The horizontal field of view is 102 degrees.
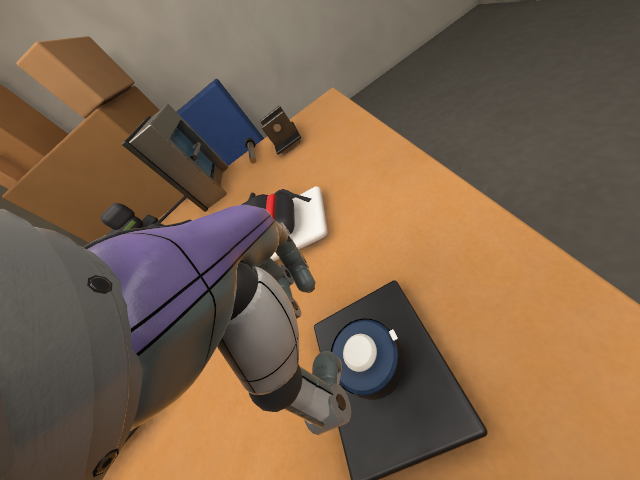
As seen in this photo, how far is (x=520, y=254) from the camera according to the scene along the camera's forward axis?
0.29 metres

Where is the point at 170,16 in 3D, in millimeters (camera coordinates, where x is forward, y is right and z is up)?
(1953, -1132, 1693)

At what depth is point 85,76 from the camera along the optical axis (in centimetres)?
146.7

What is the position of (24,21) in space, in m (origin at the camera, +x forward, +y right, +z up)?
(1.801, -2.063, 1.526)

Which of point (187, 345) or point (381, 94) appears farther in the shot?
point (381, 94)

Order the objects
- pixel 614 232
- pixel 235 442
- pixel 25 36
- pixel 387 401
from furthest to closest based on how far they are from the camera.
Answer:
pixel 25 36
pixel 614 232
pixel 235 442
pixel 387 401

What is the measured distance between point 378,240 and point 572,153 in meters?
1.24

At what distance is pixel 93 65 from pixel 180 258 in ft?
7.60

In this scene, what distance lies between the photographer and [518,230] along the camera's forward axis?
30.5 centimetres

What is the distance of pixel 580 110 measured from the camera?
118.3cm

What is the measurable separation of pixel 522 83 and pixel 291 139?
1547 millimetres

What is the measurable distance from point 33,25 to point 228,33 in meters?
1.32

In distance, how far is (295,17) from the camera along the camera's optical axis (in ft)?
6.98

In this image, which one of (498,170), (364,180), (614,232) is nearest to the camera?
(364,180)

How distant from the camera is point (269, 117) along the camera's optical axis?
0.81m

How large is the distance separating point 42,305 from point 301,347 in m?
0.36

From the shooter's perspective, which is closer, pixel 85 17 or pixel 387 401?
pixel 387 401

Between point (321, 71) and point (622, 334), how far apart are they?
9.069 ft

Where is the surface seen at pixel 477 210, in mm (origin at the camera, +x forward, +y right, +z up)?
(347, 212, 40)

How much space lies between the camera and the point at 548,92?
1341mm

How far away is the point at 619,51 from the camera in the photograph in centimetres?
126.2

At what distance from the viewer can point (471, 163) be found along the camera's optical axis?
1330 millimetres

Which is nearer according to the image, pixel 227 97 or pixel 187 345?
pixel 187 345
